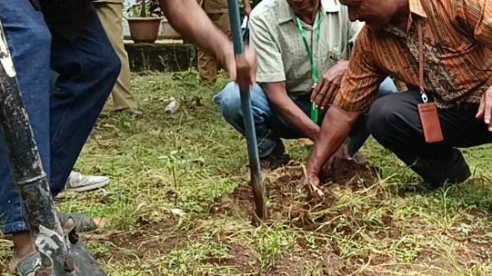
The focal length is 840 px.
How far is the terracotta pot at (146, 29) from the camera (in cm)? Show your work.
Endpoints: (127, 21), (161, 21)
Real span ≈ 37.0 cm
Span in pixels = 161 - 127 = 34 px
Depth = focal length * real span / span in pixels = 840 * 37.0 / 34 = 914.1 cm
